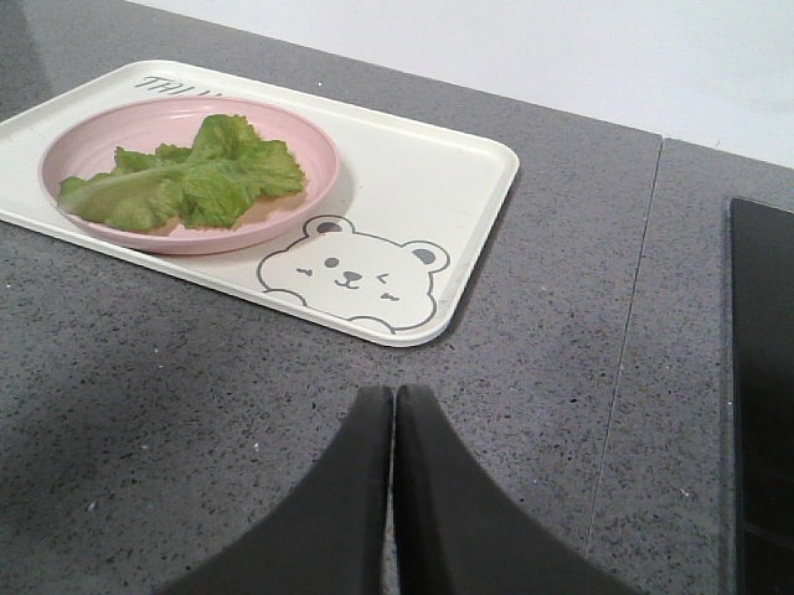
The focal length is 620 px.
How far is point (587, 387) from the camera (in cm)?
34.4
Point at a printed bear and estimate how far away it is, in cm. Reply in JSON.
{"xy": [349, 273], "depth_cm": 39.8}
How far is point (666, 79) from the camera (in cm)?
59.6
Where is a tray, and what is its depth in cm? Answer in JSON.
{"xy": [376, 267], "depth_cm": 40.7}
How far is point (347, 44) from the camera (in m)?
0.706
